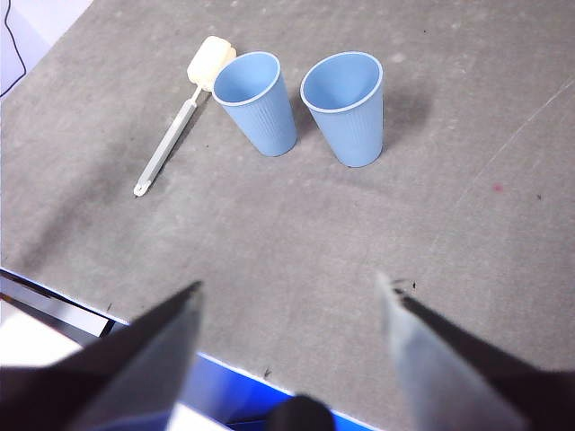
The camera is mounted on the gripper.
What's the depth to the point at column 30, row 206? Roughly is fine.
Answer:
Close to 63 centimeters.
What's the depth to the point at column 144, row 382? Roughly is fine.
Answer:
Close to 8 centimeters.
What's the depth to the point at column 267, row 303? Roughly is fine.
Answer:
Close to 42 centimeters.
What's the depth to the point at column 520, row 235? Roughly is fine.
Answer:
Close to 38 centimeters.
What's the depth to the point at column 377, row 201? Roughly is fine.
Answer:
Close to 44 centimeters.
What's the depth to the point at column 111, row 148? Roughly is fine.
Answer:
Close to 64 centimeters.
